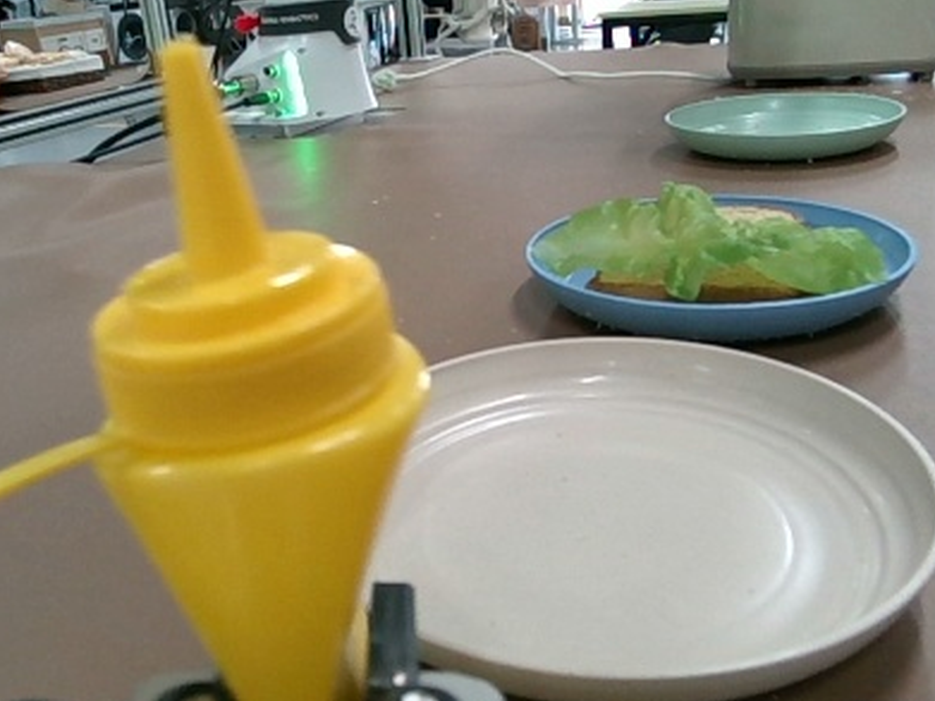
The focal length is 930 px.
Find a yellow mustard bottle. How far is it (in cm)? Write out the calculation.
Position in the image: (261, 381)
Edges: (108, 435), (391, 480)
Size in the image = sqrt((391 - 108)^2 + (480 - 435)^2) = 287 px
Physical size ≈ 3.5 cm
Depth = focal length * physical size / size in the image = 930 * 3.5 / 287 = 11.3 cm
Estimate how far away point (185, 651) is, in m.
0.27
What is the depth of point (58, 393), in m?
0.46
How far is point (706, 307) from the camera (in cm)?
41.1
